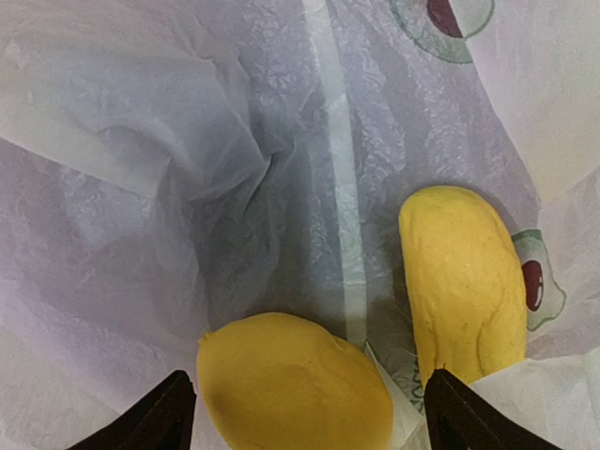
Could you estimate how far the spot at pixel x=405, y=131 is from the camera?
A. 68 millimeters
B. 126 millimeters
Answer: B.
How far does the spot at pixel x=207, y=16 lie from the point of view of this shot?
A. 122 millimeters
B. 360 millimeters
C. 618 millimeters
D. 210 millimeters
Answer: A.
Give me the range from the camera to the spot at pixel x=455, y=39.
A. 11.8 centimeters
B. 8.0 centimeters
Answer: A.
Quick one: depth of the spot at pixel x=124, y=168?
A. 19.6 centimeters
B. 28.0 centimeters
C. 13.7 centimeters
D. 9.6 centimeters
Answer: C.
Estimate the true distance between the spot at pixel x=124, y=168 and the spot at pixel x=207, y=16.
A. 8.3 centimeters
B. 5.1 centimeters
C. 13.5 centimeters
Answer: A.
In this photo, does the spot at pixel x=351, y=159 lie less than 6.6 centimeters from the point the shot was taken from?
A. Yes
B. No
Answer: B.
